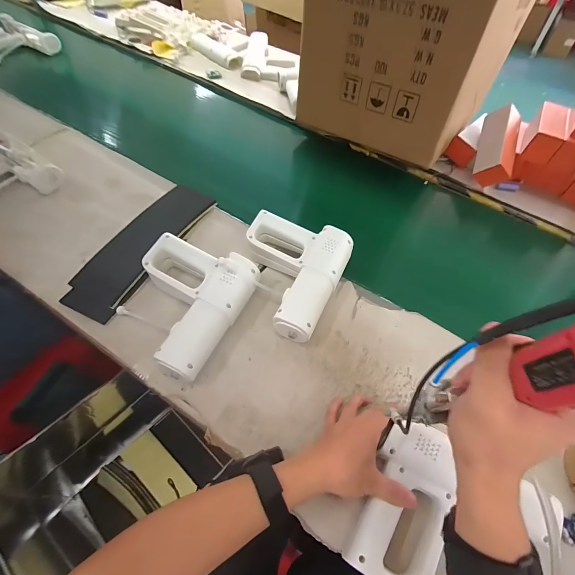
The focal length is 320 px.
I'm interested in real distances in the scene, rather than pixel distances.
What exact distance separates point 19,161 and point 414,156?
2.922ft

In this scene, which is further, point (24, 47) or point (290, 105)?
point (24, 47)

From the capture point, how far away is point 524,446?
0.20m

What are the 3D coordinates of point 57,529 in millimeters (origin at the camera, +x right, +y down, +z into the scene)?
(-690, 731, 939)

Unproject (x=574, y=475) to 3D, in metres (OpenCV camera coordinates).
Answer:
(0.397, 0.260, 0.402)

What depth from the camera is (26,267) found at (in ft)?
2.02

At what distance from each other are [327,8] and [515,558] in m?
0.89

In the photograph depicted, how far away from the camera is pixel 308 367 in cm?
49.1

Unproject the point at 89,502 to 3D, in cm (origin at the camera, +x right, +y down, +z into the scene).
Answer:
(-62.4, 68.5, 99.0)

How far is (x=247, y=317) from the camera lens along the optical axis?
1.786ft

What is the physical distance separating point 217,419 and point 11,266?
0.50 m

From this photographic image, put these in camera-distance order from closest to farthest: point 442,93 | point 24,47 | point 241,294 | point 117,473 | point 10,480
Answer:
point 241,294 → point 442,93 → point 10,480 → point 117,473 → point 24,47

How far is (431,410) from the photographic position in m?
0.28

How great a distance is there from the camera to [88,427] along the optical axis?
2.866 feet

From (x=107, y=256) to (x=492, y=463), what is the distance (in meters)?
0.64

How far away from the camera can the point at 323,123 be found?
81.1 centimetres

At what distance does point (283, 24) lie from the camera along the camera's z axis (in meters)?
1.72

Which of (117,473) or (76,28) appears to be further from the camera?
(76,28)

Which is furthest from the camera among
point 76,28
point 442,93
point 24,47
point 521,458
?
point 76,28

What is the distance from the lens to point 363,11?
0.65 metres

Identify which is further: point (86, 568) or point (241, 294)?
point (241, 294)

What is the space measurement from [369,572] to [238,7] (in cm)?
270.7

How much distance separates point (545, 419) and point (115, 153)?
958 millimetres
